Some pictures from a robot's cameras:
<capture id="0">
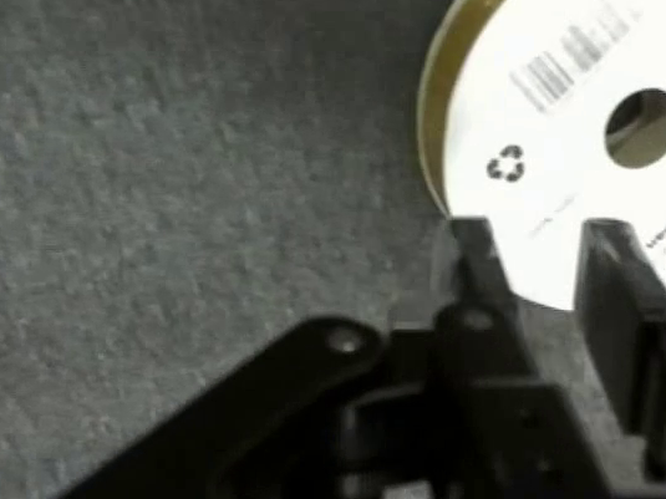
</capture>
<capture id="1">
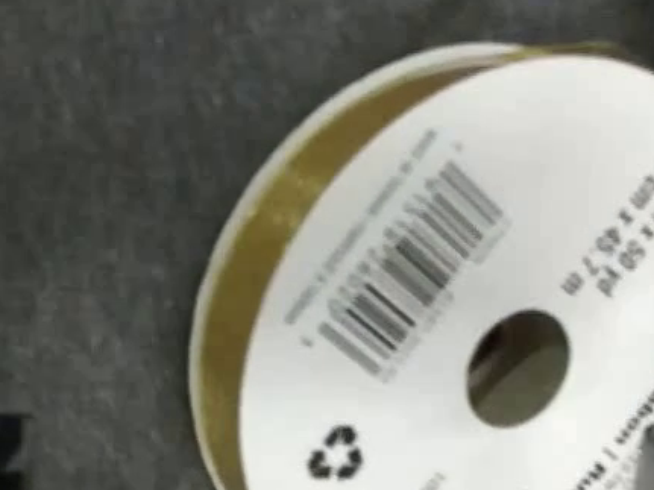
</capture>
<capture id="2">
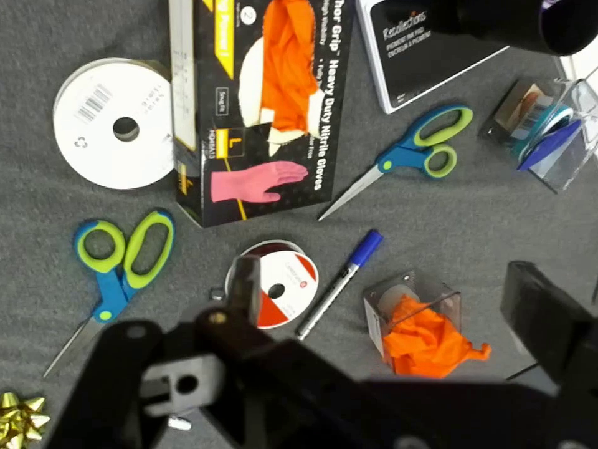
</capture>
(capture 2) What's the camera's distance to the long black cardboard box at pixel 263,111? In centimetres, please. 34.7cm
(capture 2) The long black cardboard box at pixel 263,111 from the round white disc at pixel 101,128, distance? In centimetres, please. 12.4cm
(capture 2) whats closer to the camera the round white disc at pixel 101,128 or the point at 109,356 the point at 109,356
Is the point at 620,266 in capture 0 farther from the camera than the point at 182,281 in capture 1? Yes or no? no
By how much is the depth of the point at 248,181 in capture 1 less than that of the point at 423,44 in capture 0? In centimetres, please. 3.1cm
